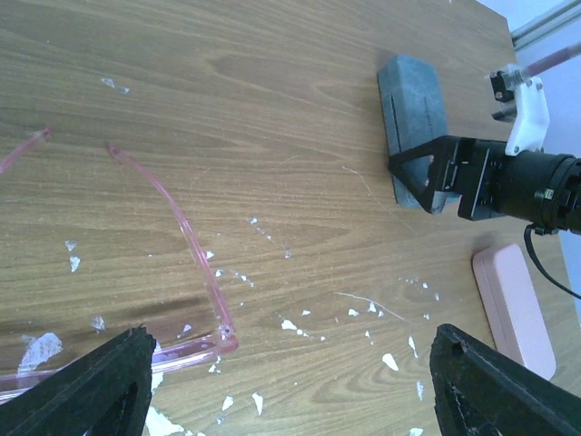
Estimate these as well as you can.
how much to nudge the hand left or right for the pink case at (501, 272)

right 9.4 in

Ignoring left-right and up-down, how far ahead of the fingers along the approach axis is the pink case at (501, 272)?

10.4 in

